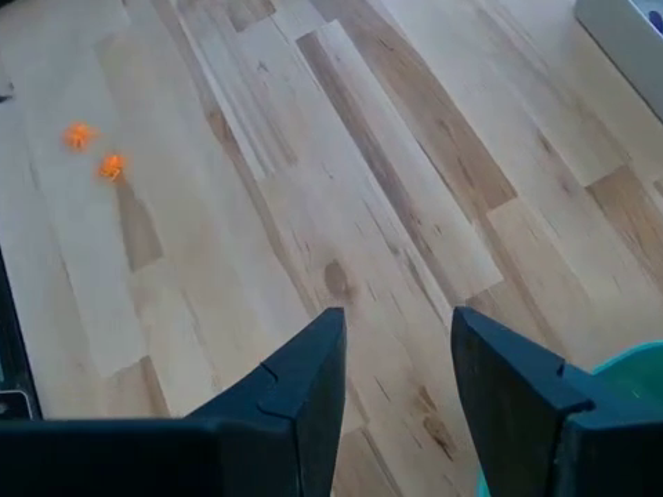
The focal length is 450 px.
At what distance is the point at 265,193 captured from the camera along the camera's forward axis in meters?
0.374

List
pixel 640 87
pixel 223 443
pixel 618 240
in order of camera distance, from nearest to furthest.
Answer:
pixel 223 443 < pixel 618 240 < pixel 640 87

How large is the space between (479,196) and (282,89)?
197 millimetres

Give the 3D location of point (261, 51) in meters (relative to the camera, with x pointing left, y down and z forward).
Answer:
(0.063, -0.181, 0.416)

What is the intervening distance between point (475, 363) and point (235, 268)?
0.962 ft

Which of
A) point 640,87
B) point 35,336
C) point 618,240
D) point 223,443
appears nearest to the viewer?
point 223,443

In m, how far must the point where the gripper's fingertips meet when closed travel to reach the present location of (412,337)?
0.219

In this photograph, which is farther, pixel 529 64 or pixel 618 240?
pixel 529 64

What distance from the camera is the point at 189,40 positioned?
17.18 inches

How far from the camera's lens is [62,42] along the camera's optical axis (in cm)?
46.8

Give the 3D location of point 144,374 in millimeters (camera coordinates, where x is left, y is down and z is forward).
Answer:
(142, 97, 351)

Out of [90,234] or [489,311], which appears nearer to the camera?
[489,311]

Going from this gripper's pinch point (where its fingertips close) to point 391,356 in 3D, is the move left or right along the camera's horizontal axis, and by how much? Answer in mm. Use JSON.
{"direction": "right", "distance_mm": 25}

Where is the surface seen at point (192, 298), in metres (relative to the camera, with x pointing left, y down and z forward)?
(0.108, 0.040, 0.361)

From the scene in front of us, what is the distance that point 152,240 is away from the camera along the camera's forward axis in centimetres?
38.3

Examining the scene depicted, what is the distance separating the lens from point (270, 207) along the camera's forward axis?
37.0 cm

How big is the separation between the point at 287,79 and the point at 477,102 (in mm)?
166

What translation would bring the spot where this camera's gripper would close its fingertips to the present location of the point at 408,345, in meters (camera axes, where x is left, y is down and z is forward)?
(-0.037, 0.051, 0.210)

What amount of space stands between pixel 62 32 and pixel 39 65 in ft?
0.138

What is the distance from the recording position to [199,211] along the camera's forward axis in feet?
1.253

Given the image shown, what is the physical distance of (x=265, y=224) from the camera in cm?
36.7

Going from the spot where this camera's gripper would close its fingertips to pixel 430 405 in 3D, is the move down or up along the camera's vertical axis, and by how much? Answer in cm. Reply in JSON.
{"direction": "down", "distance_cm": 8.9}

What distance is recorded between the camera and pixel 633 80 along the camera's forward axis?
1.092 feet

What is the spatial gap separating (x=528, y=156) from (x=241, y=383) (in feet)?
1.084

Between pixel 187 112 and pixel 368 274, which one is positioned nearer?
pixel 368 274

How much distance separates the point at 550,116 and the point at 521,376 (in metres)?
0.335

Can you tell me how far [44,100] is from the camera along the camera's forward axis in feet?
1.477
